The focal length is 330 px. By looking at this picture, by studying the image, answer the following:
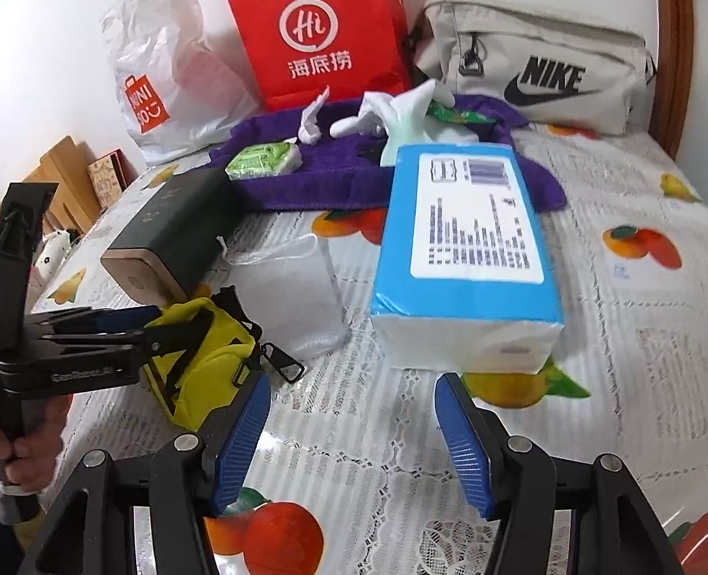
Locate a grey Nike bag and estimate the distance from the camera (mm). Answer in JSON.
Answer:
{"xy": [535, 62], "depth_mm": 298}

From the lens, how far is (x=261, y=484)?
0.489 ft

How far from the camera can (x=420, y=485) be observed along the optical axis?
0.136 meters

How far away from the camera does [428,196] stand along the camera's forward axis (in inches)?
7.27

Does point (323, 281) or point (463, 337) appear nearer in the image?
point (463, 337)

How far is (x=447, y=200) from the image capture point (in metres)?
0.179

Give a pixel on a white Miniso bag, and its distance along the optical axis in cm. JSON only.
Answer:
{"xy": [156, 72], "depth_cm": 34.7}

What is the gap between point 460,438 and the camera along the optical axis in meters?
0.088

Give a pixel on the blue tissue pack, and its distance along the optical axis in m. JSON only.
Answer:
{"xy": [470, 243], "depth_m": 0.155}

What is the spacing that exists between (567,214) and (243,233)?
293 millimetres

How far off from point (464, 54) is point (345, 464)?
1.515 feet

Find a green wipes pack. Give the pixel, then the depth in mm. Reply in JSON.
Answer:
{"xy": [265, 158], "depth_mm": 325}

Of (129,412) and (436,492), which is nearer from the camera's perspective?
(436,492)

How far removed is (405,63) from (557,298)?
16.35 inches

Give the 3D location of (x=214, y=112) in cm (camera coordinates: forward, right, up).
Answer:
(43.3, -21.7, 27.4)

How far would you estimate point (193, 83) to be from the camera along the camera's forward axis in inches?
15.08

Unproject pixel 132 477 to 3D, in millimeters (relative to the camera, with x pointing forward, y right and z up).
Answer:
(60, -57, -48)

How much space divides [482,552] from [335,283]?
0.626 ft

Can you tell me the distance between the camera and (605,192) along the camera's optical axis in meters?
0.250

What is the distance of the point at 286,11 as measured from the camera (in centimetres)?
33.2

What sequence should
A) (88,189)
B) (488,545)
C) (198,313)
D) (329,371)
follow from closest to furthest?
(488,545) → (329,371) → (198,313) → (88,189)

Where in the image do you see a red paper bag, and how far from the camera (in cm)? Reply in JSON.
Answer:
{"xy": [319, 19], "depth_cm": 33.7}

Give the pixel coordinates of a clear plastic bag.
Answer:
(292, 283)
